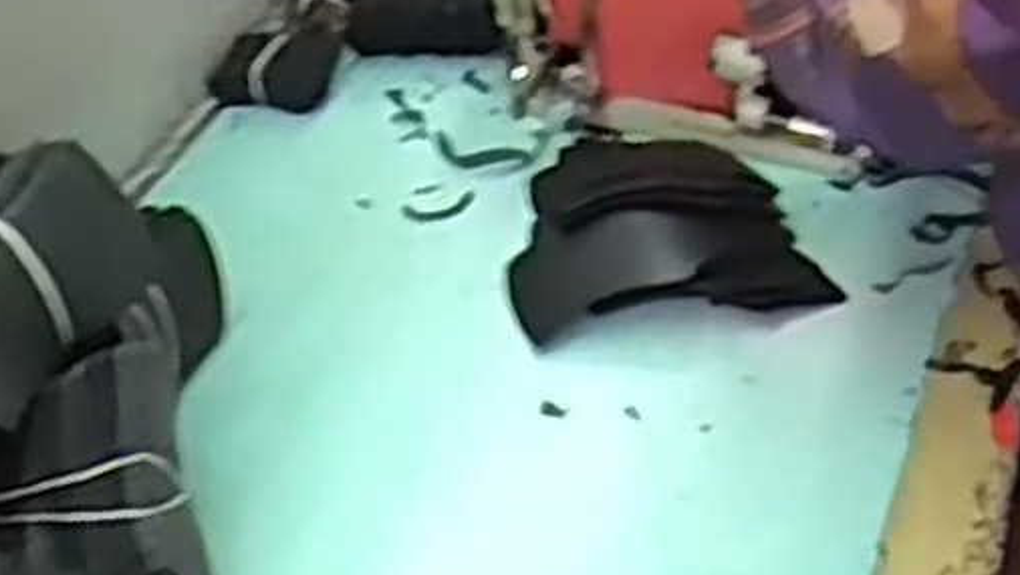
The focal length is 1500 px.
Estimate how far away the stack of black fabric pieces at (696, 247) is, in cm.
90.7
